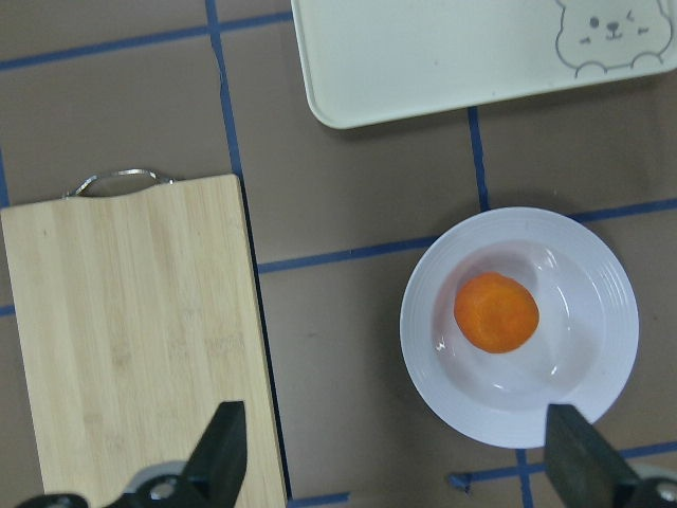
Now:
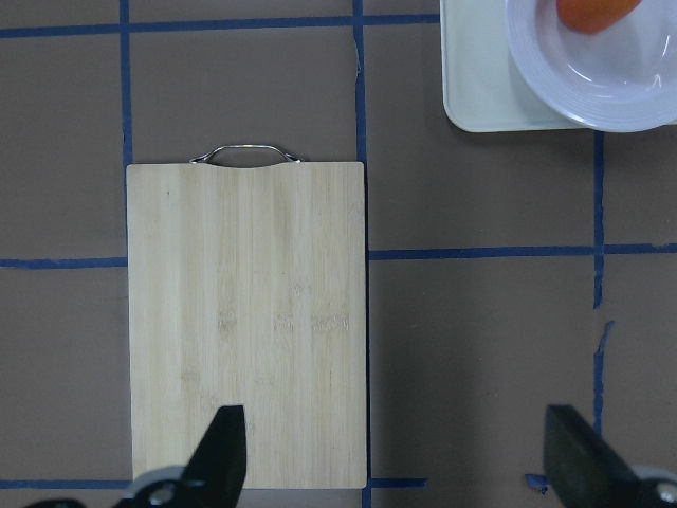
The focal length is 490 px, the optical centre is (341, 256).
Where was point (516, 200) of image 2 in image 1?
[400, 191]
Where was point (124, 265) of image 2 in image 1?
[12, 312]
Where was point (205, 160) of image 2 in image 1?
[78, 193]
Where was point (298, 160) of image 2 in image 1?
[171, 181]
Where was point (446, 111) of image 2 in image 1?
[313, 111]
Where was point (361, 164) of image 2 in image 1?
[233, 176]
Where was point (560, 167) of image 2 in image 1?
[440, 151]
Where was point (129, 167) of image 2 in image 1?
[3, 211]
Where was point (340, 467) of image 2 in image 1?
[255, 491]
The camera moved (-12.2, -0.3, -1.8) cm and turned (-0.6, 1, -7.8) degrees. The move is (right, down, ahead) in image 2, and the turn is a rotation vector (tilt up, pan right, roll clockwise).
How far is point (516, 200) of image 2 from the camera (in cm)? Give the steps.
Match in image 1: (400, 191)
Lens distortion: small
With the camera's turn undone = (400, 191) rotated by (0.6, -1, 7.8) degrees = (400, 194)
Disparity in x = 400 - 516 = -116 px
Pixels from centre = 400 - 341 = 59 px
Depth = (focal length * move right - pixels from centre * move ahead) / disparity = (490 * (-12.2) - 59 * (-1.8)) / (-116) = (-5978 - (-106.2)) / (-116) = -5871.8 / (-116) = 50.6 cm
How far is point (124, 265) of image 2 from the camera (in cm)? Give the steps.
Match in image 1: (12, 312)
Lens distortion: small
With the camera's turn undone = (12, 312) rotated by (0.6, -1, 7.8) degrees = (-5, 261)
Disparity in x = -5 - 124 = -129 px
Pixels from centre = -5 - 341 = -346 px
Depth = (focal length * move right - pixels from centre * move ahead) / disparity = (490 * (-12.2) - (-346) * (-1.8)) / (-129) = (-5978 - 622.8) / (-129) = -6600.8 / (-129) = 51.2 cm
